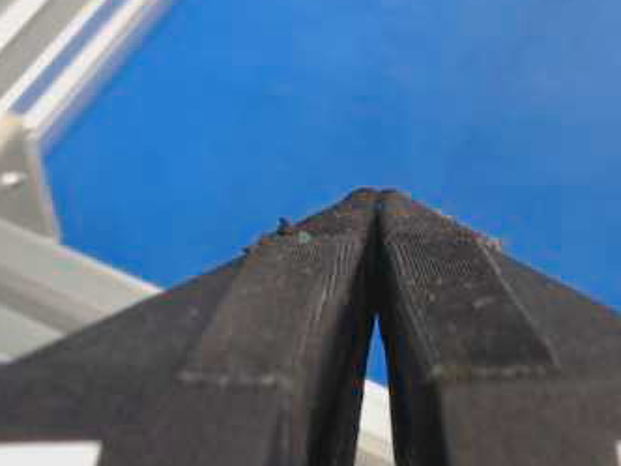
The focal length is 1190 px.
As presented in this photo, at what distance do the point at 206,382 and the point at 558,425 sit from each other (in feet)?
0.075

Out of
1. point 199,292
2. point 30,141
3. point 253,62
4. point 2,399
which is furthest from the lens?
point 253,62

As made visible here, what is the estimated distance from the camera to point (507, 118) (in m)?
0.318

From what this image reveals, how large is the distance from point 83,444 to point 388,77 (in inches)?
10.23

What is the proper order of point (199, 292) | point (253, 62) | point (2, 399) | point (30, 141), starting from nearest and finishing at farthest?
point (2, 399), point (199, 292), point (30, 141), point (253, 62)

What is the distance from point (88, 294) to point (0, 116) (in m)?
0.069

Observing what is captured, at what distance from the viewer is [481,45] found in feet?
1.091

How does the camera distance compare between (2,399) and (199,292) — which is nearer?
(2,399)

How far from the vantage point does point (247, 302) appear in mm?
99

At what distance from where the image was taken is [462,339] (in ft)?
0.292

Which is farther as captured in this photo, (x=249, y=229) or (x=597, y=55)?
(x=597, y=55)

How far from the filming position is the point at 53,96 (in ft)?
0.998

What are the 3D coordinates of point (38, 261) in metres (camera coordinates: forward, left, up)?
(0.245, 0.055, -0.006)

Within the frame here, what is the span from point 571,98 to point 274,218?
0.297 feet

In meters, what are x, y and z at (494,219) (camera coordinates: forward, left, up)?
(0.298, -0.046, 0.003)

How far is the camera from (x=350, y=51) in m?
0.330

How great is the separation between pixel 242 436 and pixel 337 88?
25.4 centimetres

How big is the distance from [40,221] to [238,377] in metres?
0.212

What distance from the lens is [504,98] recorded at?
0.321 metres

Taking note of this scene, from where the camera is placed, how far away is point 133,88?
0.320 metres

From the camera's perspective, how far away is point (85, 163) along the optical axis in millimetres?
306

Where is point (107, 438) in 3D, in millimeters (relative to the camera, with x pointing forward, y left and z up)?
(74, 12, -13)
